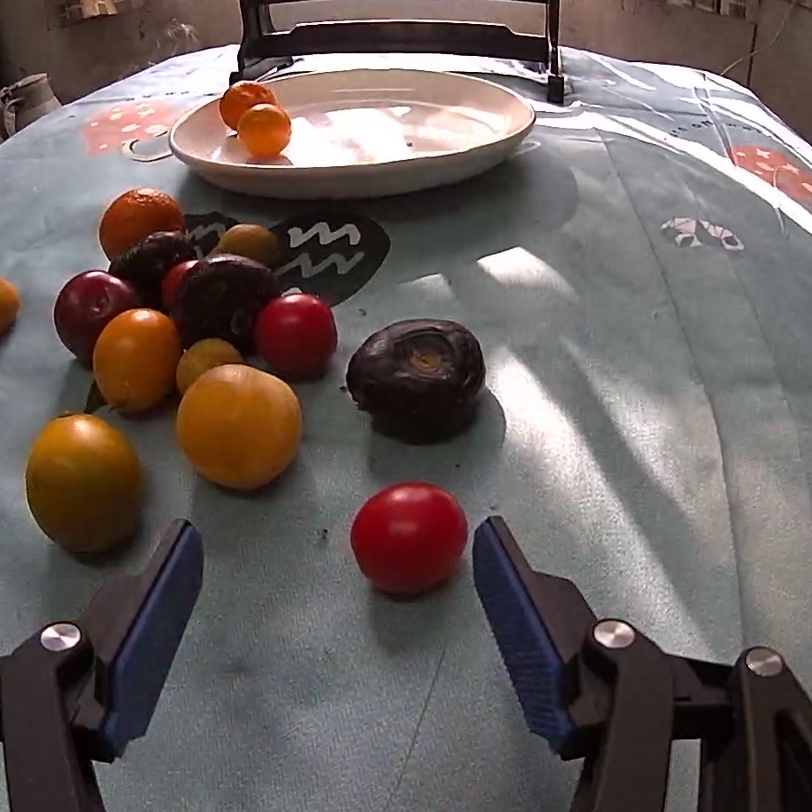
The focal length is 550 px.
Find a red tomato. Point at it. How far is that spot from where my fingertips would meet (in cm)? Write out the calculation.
Where the fingertips would meet: pixel (344, 540), depth ≈ 12.9 cm
Red tomato: pixel (409, 536), depth ≈ 13.0 cm
Ahead = object depth − fingertip depth = 13.0 − 12.9 = 0.1 cm
Right of the fingertips ≈ 1.6 cm
Down from the fingertips ≈ -0.1 cm
Straight-line distance = √(ahead² + right² + down²) = √(0.1² + 1.6² + (-0.1)²) = 1.6 cm
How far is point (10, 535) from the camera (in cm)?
16.0
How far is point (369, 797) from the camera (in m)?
0.098
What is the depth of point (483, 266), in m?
0.241
